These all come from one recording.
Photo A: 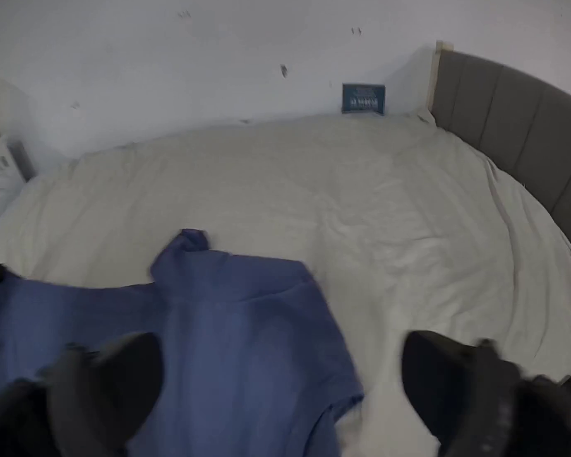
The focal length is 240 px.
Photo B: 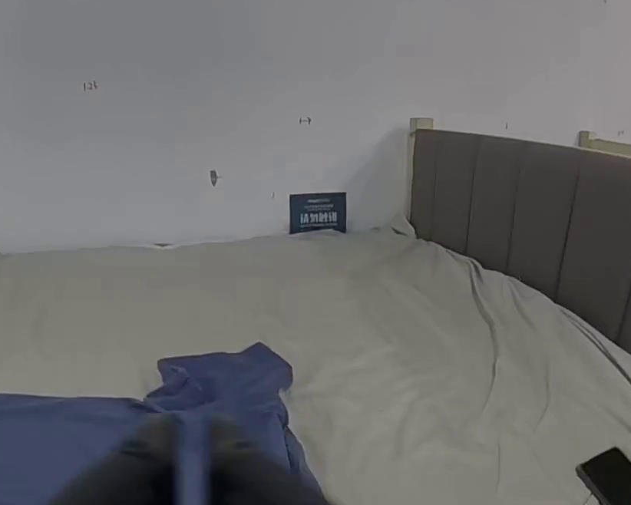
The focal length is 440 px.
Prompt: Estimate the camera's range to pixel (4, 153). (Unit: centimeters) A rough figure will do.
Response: 99 centimeters

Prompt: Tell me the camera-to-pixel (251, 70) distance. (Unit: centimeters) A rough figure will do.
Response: 114 centimeters

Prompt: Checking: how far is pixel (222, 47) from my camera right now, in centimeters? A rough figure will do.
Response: 110 centimeters

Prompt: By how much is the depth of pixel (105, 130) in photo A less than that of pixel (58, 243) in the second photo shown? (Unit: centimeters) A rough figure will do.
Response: 31 centimeters

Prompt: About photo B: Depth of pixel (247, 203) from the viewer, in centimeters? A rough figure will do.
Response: 125 centimeters

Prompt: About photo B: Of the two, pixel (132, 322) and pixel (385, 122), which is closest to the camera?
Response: Pixel (132, 322)

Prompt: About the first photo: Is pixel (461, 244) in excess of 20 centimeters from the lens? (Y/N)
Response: Y

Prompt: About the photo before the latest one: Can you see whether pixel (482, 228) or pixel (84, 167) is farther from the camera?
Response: Pixel (84, 167)

